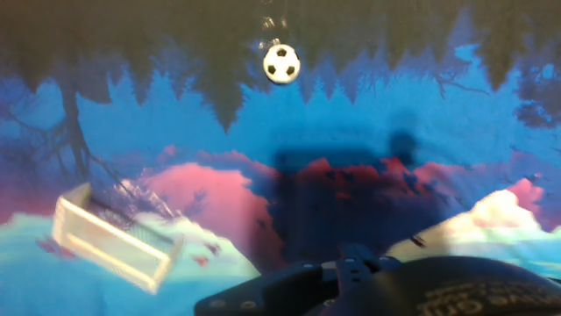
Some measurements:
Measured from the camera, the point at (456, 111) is 16.2 in away.
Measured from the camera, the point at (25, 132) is 16.2 in away.
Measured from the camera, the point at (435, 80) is 16.0 in away.
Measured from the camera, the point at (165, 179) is 16.6 in away.
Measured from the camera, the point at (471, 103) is 16.2 in away.
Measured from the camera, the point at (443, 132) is 16.4 in away.
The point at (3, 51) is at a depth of 15.5 in.
